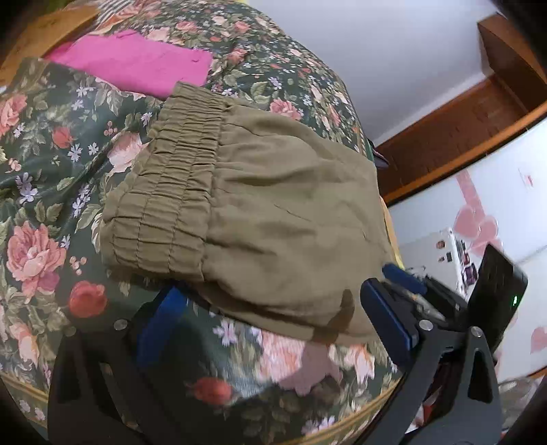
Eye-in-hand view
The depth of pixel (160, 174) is 10.1 cm.
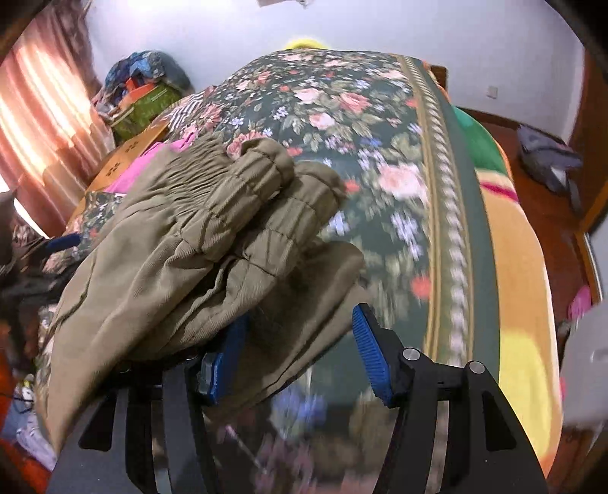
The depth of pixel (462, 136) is 22.3 cm.
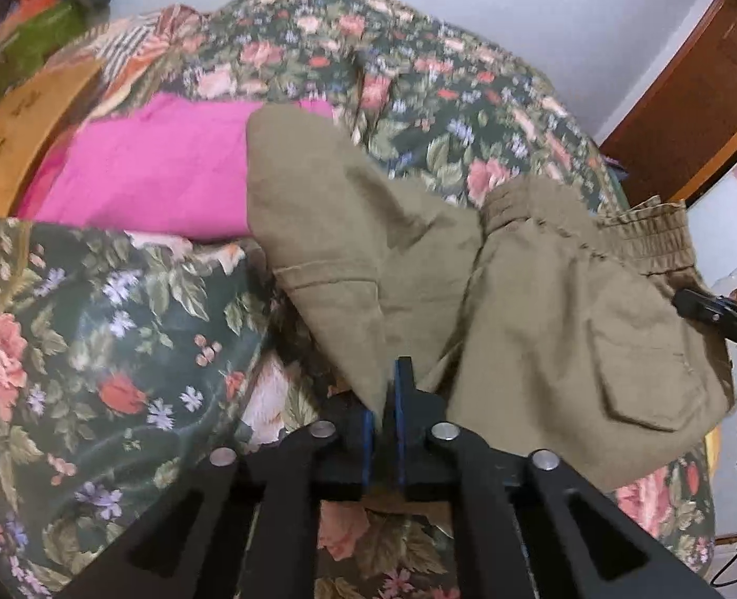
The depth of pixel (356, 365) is 9.4 cm.
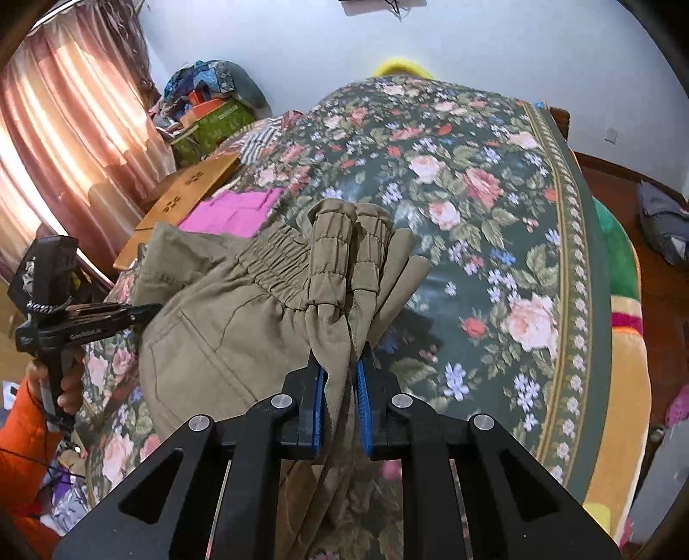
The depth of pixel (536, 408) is 14.2 cm.
